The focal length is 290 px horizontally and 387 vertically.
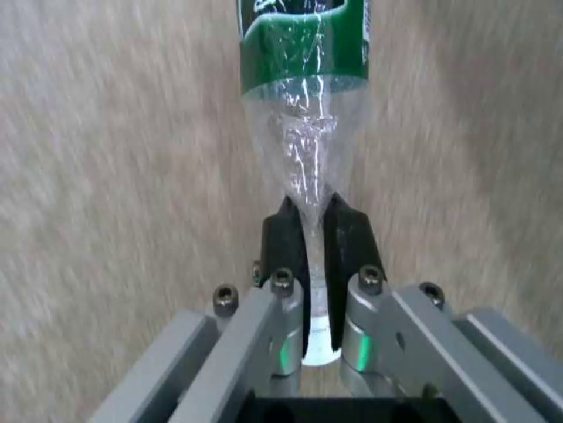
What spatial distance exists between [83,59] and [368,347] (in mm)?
212

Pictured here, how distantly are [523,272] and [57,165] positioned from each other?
0.958 ft

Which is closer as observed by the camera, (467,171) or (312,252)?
(312,252)

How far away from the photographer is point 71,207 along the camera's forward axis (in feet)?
0.570

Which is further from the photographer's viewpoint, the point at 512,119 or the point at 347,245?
the point at 512,119

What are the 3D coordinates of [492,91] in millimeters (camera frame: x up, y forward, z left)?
(59, 186, -138)

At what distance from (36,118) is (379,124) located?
21.9cm

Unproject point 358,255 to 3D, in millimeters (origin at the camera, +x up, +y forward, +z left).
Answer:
(-11, 101, -27)

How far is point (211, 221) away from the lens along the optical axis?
17.4 centimetres

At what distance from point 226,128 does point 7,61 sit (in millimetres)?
145

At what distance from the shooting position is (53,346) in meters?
0.165

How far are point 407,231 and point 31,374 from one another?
0.229m

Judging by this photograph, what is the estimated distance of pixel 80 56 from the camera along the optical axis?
0.606 ft

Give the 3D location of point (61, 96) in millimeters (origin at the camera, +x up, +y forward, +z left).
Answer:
(56, 182, 142)

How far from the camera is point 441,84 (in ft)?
0.610

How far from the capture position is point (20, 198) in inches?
6.85

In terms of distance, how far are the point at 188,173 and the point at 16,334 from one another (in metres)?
0.121

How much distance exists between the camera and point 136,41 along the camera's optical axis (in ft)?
0.612

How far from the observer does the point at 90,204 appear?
0.572ft

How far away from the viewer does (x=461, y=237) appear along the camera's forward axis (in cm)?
17.5
